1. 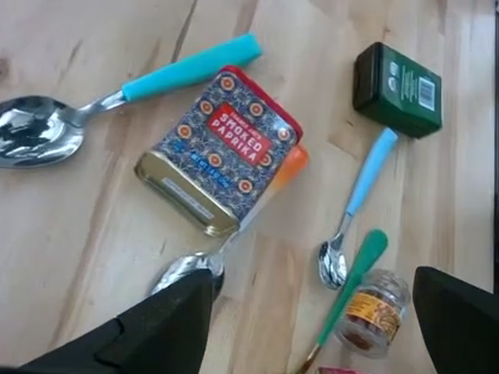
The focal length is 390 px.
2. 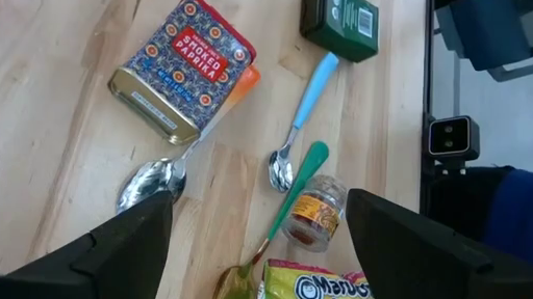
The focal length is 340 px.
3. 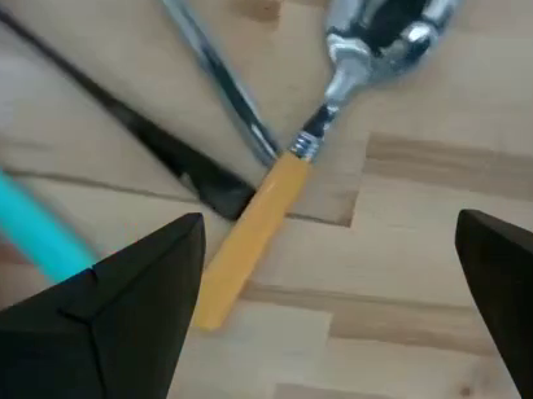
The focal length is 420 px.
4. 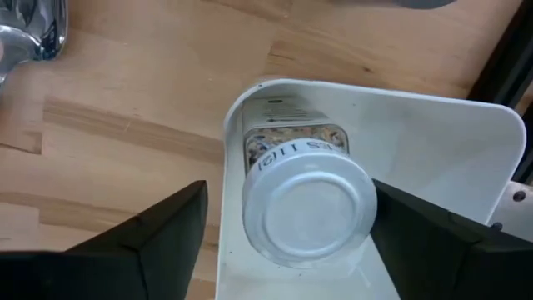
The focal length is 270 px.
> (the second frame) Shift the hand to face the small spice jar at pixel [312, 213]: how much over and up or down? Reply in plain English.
Centering the claw on the small spice jar at pixel [312, 213] means moving it 53 mm to the right and 84 mm down.
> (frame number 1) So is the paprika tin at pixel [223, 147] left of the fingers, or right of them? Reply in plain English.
Measured against the claw, the paprika tin at pixel [223, 147] lies left.
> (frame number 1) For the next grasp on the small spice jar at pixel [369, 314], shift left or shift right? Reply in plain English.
Relative to the end effector, the small spice jar at pixel [369, 314] falls on the right.
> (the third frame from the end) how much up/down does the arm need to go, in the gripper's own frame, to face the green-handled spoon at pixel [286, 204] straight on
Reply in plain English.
The gripper's vertical error to the green-handled spoon at pixel [286, 204], expressed in its own frame, is 91 mm down.
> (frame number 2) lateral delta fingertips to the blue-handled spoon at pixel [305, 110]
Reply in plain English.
The lateral shift required before the jaws line up with the blue-handled spoon at pixel [305, 110] is 59 mm to the right.
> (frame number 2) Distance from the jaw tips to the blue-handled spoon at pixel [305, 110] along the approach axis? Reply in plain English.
The approach-axis offset between the TCP and the blue-handled spoon at pixel [305, 110] is 210 mm.
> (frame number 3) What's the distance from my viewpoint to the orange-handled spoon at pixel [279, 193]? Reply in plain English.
In camera coordinates, the orange-handled spoon at pixel [279, 193] has a depth of 174 mm.
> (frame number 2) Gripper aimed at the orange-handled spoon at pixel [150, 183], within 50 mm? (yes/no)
no
